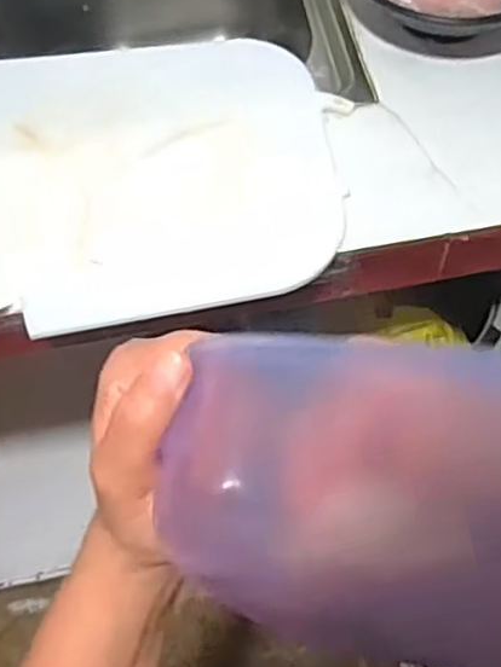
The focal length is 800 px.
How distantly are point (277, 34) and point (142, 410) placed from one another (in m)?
0.693

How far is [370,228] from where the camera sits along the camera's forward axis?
605 mm

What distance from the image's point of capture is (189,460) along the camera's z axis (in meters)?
0.272

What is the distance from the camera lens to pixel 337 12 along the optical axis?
71.9 centimetres

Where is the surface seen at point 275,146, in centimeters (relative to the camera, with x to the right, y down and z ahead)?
(2.1, -15.7, 64.6)

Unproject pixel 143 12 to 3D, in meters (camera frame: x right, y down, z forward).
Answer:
(-0.130, -0.391, 0.927)

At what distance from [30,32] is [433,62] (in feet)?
1.555

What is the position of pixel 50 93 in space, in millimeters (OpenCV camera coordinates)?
(-173, -209, 673)

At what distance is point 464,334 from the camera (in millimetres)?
973

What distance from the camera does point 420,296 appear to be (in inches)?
38.77

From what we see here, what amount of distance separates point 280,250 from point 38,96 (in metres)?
0.257

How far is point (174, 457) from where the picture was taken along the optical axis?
27.1 centimetres

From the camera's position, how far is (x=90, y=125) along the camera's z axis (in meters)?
0.664

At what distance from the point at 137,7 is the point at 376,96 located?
1.312 feet

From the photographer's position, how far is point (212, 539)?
0.886 feet

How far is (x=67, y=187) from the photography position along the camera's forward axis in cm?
64.3
